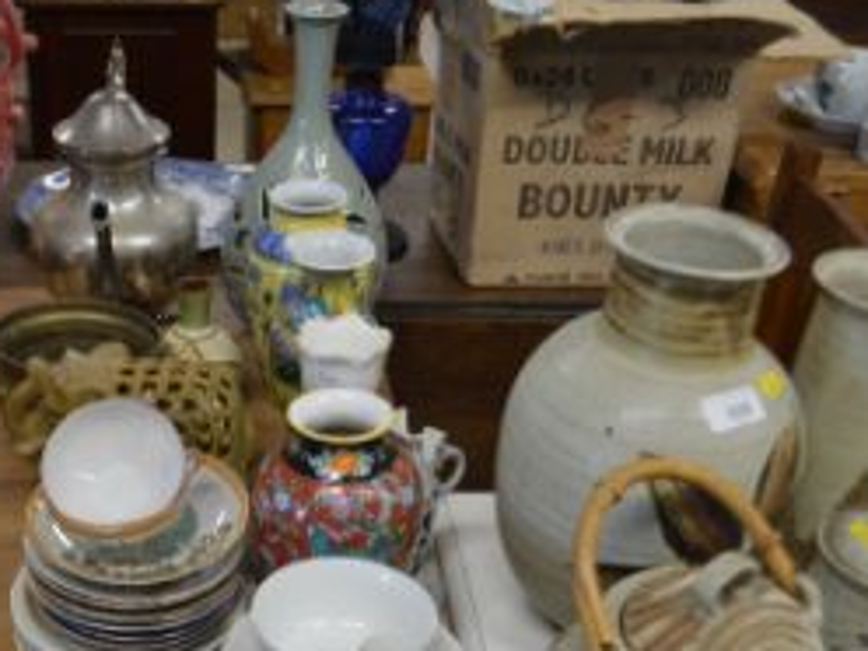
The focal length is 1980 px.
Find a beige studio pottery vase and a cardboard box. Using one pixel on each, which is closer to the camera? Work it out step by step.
Beige studio pottery vase: pixel (649, 400), depth ≈ 126.0 cm
Cardboard box: pixel (579, 120), depth ≈ 175.0 cm
Compare the depths: 126.0 < 175.0
Closer to the camera: beige studio pottery vase
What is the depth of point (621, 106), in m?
1.743
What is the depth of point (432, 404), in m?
1.915
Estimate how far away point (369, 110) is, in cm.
188.6
